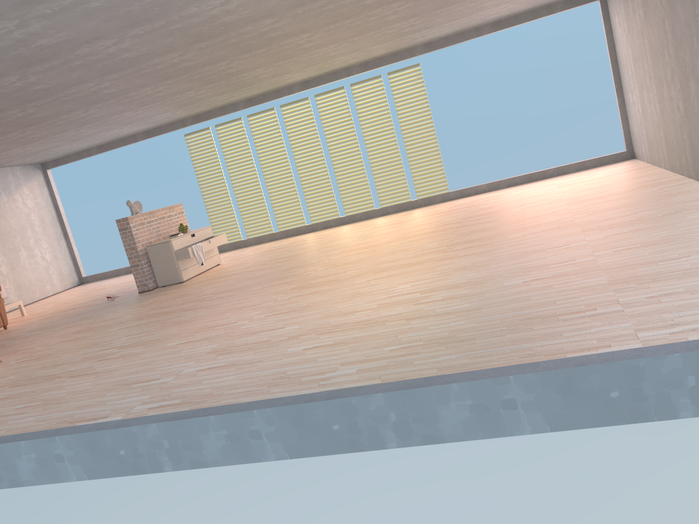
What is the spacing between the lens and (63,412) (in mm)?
3692

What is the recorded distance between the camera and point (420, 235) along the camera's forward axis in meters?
7.03

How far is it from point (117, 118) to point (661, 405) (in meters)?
8.52

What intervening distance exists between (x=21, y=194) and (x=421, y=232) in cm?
801

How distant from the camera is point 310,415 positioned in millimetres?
2451

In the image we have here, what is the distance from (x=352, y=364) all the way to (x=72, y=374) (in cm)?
258

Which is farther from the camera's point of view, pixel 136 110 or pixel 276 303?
pixel 136 110

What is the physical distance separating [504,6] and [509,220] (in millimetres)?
3396

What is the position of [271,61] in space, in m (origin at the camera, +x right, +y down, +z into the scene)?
(-0.98, -2.52, 7.59)

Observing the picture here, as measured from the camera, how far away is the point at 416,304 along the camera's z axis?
404 centimetres

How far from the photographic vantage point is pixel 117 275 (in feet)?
39.0

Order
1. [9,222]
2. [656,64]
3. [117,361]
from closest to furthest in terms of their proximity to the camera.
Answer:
1. [117,361]
2. [656,64]
3. [9,222]

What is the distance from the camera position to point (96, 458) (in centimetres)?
280

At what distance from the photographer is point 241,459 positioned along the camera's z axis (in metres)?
2.59

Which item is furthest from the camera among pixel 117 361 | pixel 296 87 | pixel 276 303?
pixel 296 87

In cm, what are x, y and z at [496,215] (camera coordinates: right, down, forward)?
(170, -54, 701)

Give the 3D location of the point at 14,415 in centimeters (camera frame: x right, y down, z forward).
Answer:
(-216, 99, 390)

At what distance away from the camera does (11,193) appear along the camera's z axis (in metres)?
11.0

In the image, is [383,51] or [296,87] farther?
[296,87]

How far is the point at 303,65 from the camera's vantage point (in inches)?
336

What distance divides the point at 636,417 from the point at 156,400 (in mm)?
2496

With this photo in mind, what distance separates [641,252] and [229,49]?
15.0ft

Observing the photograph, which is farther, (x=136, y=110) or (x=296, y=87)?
(x=296, y=87)
